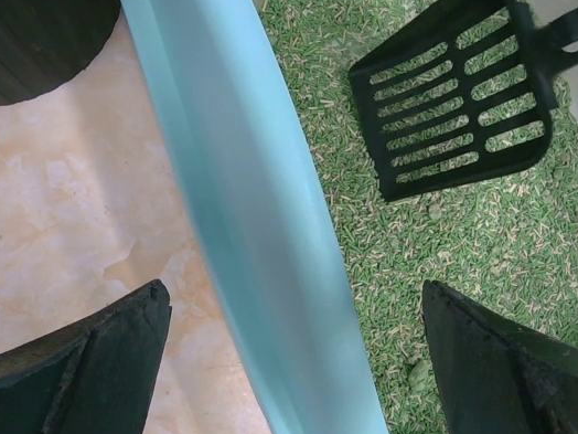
depth at the spot at pixel 552,410: 71 millimeters
camera-to-spot at pixel 61,157 distance: 280 millimeters
the spot at pixel 400,316 distance from viewpoint: 288 millimeters
the spot at pixel 306,70 distance to camera: 308 millimeters
distance from the spot at pixel 400,316 to the spot at pixel 552,410: 221 millimeters
distance from camera to the spot at pixel 97,241: 277 millimeters
depth of the spot at pixel 263,427: 280 millimeters
camera range to the spot at pixel 102,190: 282 millimeters
